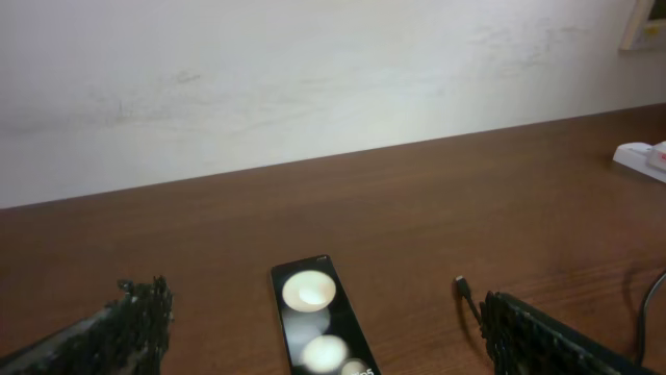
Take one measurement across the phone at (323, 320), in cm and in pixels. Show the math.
True size ≈ 7.2 cm
Opposite edges: (282, 329), (354, 314)
Size in the image = √((354 - 282)² + (329 - 314)²) = 74 px
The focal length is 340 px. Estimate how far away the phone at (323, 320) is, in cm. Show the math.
Distance from the camera = focal length · true size / size in the image = 340 · 7.2 / 74 = 33.1 cm
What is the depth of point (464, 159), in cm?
62.1
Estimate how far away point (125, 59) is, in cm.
49.9
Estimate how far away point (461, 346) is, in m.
0.303
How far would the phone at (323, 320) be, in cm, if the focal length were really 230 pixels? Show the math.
Distance from the camera = focal length · true size / size in the image = 230 · 7.2 / 74 = 22.4 cm
